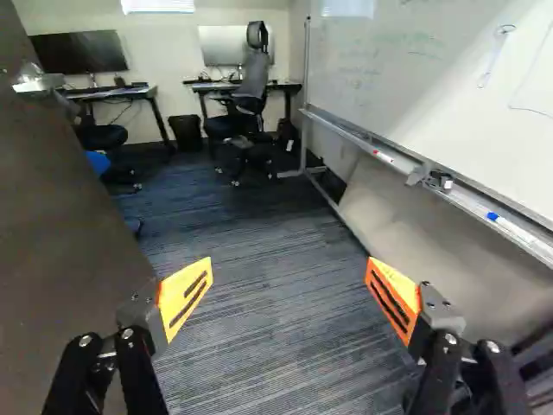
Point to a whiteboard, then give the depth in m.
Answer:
(406, 69), 0.776 m

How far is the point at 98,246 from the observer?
69.7 centimetres

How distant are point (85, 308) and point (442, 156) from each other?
4.056 feet

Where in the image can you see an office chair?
(246, 95)

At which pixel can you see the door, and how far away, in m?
(60,226), 0.552 m

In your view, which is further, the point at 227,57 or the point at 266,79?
the point at 227,57

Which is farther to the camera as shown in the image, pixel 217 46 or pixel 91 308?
pixel 217 46

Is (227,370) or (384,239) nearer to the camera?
(227,370)

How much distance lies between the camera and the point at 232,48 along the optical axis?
2368 mm

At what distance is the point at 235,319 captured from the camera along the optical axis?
103.0 centimetres

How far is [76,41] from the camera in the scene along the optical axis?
191.0 cm

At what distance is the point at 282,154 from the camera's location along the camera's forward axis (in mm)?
2709

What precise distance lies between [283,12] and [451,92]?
266.8 cm

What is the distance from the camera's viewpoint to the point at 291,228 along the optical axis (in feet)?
5.105

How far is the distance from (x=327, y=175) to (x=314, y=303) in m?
1.409

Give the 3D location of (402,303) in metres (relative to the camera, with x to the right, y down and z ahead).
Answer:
(0.074, 0.055, 0.127)

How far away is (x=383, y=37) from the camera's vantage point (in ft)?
2.788

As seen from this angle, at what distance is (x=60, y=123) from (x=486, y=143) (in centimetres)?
128.5

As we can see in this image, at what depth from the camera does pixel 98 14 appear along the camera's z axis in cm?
192.5

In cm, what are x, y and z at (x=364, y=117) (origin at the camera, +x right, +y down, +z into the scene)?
(41.7, -51.6, 106.7)
